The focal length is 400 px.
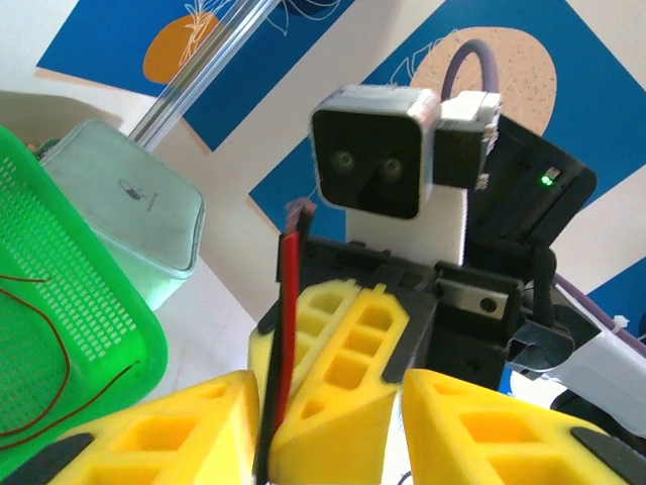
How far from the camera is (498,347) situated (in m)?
0.149

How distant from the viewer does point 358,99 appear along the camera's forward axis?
133 mm

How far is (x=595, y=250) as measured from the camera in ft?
2.208

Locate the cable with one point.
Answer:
(290,304)

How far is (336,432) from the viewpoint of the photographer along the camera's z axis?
10.0 cm

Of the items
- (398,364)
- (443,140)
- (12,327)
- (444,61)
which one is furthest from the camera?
(444,61)

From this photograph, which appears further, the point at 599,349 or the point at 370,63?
the point at 370,63

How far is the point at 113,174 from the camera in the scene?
22.46 inches

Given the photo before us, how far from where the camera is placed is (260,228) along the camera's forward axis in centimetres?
80.2

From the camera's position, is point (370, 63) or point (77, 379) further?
point (370, 63)

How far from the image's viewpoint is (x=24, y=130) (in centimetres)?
59.7

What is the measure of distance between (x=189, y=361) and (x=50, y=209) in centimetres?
26.7

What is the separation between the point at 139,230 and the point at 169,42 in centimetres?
34.8

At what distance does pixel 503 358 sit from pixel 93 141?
0.616 m

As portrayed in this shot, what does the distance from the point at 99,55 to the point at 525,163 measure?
626mm

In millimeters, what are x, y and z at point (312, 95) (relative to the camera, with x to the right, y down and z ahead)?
(-21, -271, 733)

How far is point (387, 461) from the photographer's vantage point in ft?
0.358

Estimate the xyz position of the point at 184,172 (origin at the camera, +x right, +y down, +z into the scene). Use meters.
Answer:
(-0.288, -0.144, 0.819)
